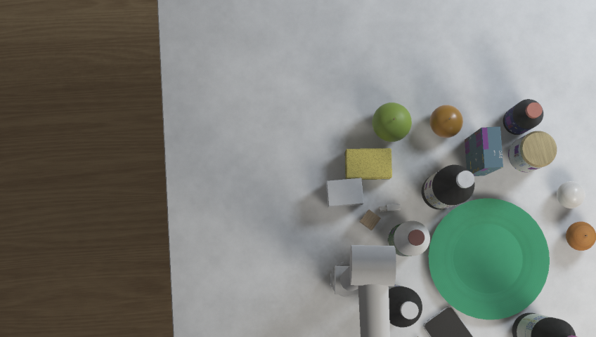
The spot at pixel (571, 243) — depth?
approx. 6.0 feet
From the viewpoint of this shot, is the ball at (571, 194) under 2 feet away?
no
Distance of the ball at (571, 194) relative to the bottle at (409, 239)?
approx. 1.3 feet
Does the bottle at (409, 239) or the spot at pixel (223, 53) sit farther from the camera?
the spot at pixel (223, 53)
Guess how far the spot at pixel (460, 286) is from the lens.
approx. 6.1 feet
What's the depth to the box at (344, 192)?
approx. 6.0 feet
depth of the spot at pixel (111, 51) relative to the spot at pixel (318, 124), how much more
approx. 2.8 feet
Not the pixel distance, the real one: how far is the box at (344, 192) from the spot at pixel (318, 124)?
approx. 0.5 feet
